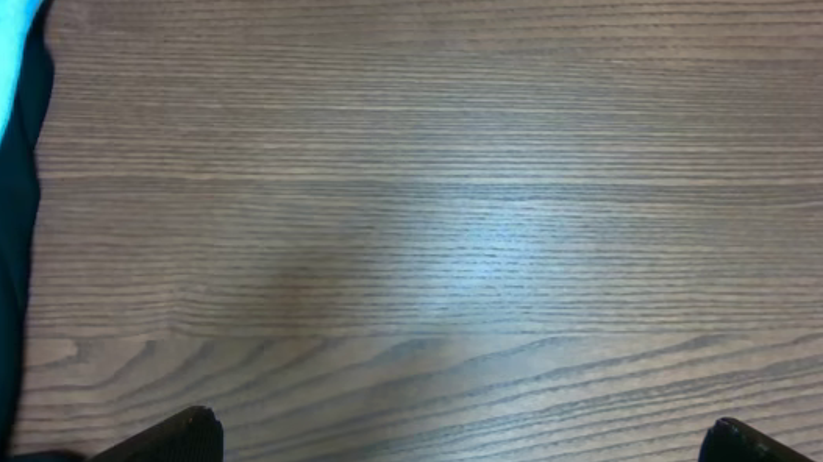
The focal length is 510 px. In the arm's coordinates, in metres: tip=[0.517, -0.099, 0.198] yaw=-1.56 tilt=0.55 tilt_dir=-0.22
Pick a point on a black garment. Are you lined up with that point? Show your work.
Black garment: pixel (3, 211)
Going straight down, the gripper lands at: (415, 343)
Gap right in the image ≈ -0.214 m
Gap up in the image ≈ 0.068 m
Image right, in the arm's axes = (cos(yaw), sin(yaw)) = (cos(-1.56), sin(-1.56)) = (0.011, -1.000)
Image up, in the arm's axes = (-sin(yaw), cos(yaw)) = (1.000, 0.011)
Move = gap right * image right + gap up * image up = -0.214 * (0.011, -1.000) + 0.068 * (1.000, 0.011) = (0.066, 0.215) m
Goal = tip + move = (0.517, -0.099) + (0.066, 0.215) = (0.583, 0.116) m
Distance to move = sqrt(0.066^2 + 0.215^2) = 0.225 m
Lined up (within 0.02 m)? 0.225 >= 0.02, so no
